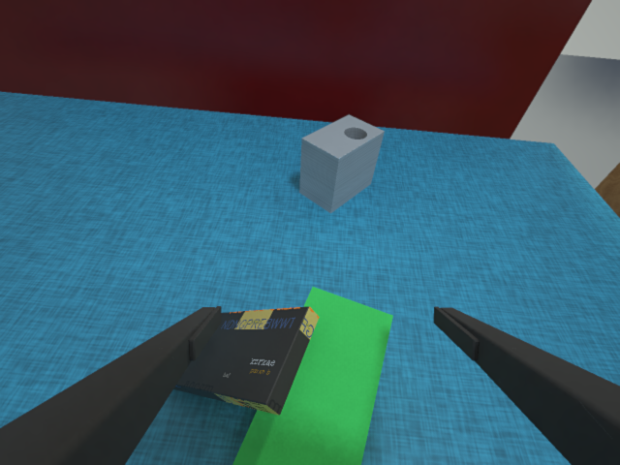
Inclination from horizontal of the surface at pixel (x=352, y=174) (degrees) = 90
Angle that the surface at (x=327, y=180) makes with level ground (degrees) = 90
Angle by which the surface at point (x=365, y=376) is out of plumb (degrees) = 90
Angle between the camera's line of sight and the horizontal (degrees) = 47
